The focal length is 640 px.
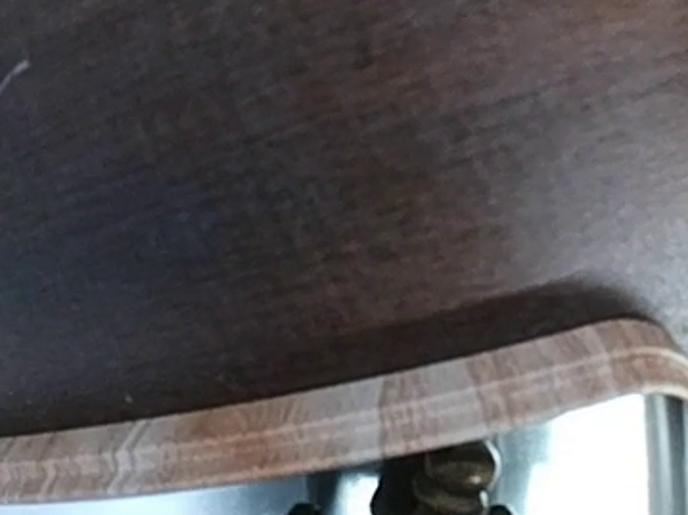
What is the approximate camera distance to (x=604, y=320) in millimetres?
89

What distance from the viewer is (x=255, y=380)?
0.318ft

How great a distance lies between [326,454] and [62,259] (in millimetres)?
49

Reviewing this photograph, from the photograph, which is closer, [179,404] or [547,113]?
[547,113]

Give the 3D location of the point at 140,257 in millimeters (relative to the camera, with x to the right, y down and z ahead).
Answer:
(-30, 0, 92)

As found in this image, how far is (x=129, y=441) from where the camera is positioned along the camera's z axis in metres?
0.095

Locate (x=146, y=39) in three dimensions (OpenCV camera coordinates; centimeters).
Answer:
(-2.7, -2.9, 8.1)

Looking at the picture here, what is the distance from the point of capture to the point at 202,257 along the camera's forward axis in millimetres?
91

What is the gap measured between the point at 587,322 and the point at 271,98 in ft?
0.180

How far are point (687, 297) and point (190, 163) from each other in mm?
74

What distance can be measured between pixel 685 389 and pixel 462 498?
0.036m

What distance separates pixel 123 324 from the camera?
0.096 m

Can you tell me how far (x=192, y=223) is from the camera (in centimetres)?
8.9

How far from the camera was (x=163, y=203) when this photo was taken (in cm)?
8.9

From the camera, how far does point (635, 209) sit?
0.272 ft

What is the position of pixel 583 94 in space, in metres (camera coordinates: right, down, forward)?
(0.031, -0.021, 0.079)

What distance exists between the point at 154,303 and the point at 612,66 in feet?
0.240

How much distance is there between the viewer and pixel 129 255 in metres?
0.092
